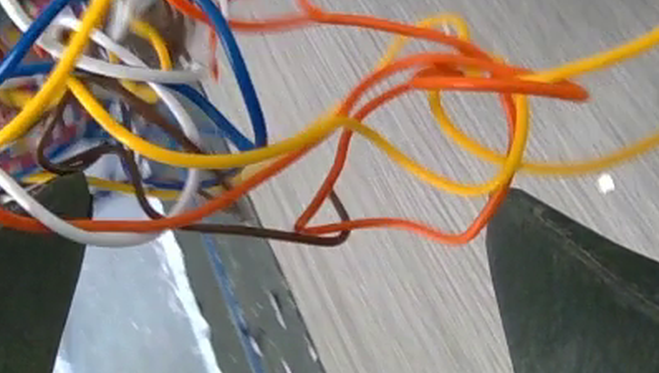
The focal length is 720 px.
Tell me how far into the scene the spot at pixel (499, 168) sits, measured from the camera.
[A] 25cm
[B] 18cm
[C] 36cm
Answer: [A]
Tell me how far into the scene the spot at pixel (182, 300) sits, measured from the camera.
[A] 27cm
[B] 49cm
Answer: [B]
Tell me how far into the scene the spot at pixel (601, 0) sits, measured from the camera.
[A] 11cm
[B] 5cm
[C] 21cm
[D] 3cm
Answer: [C]
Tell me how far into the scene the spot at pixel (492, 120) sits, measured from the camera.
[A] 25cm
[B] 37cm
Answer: [A]
